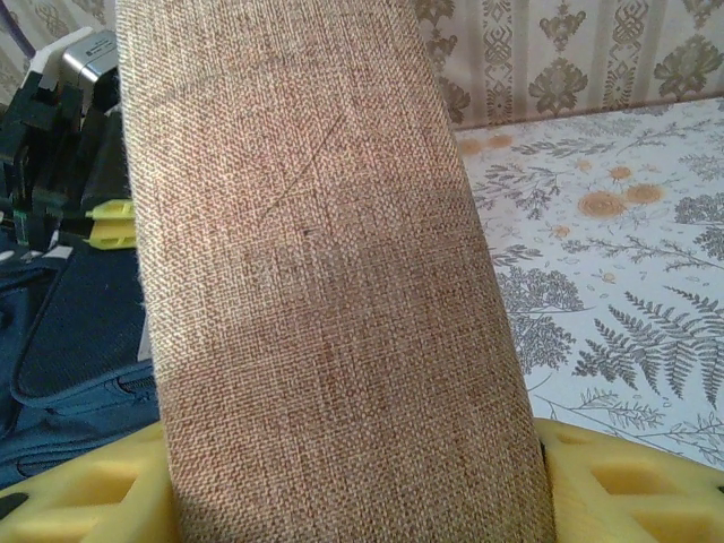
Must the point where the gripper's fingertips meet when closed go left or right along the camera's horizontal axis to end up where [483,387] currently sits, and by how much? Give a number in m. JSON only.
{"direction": "right", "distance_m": 0.018}

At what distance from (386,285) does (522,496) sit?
3.9 centimetres

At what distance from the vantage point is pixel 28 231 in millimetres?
241

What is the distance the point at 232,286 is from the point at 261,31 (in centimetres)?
4.6

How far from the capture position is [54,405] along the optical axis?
0.802ft

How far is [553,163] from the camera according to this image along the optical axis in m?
0.48

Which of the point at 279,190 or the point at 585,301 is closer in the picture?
the point at 279,190

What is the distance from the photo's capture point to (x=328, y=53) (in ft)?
0.26

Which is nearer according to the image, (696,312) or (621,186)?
(696,312)

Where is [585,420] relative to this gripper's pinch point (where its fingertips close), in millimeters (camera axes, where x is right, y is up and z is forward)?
(145, -63, 197)

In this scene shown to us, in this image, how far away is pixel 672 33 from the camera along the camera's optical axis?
0.49 meters

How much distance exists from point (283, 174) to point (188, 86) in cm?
2.3

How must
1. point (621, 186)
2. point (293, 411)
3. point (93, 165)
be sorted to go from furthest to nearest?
1. point (621, 186)
2. point (93, 165)
3. point (293, 411)

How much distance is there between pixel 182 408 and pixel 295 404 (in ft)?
0.06

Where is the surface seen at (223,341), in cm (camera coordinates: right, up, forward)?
(-2.1, -1.1, 6.6)

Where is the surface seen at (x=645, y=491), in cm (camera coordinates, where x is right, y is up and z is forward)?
(4.5, -3.5, 6.9)

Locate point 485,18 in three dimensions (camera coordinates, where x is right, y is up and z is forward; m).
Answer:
(0.140, 0.292, 0.507)

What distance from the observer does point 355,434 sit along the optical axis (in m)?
0.07

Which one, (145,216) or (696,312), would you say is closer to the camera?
(145,216)

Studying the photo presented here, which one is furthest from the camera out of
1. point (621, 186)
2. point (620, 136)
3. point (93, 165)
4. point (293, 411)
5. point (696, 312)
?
point (620, 136)

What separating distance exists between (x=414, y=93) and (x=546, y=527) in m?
0.07

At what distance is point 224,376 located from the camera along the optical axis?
0.07 meters

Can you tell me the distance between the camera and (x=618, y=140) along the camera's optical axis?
0.48m

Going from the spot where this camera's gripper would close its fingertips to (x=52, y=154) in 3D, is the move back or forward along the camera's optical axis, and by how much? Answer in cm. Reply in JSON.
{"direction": "forward", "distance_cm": 12.9}

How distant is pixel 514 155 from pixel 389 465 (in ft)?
1.64

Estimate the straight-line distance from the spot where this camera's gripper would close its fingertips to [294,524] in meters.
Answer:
0.03

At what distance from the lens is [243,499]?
0.206 feet
